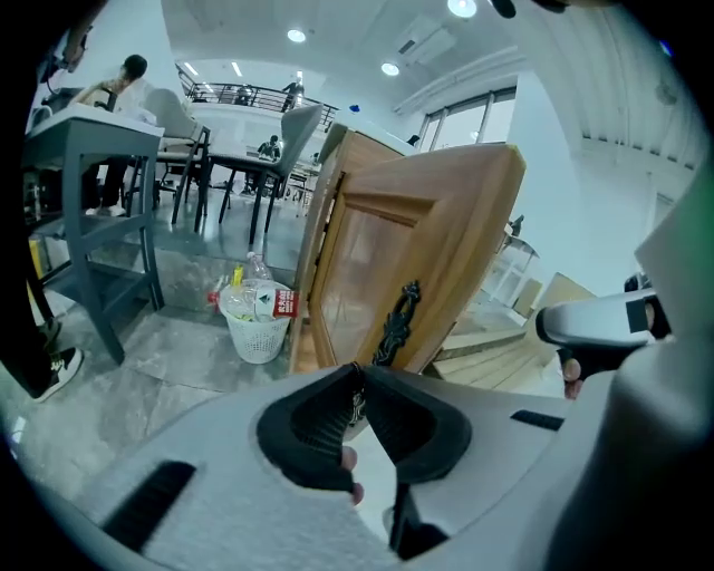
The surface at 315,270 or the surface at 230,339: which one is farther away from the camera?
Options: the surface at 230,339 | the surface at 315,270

the surface at 230,339

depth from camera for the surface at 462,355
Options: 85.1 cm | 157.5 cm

85.1 cm

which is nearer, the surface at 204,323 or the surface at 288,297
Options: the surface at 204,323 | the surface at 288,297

the surface at 288,297

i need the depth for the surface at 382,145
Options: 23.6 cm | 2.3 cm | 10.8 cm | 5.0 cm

23.6 cm

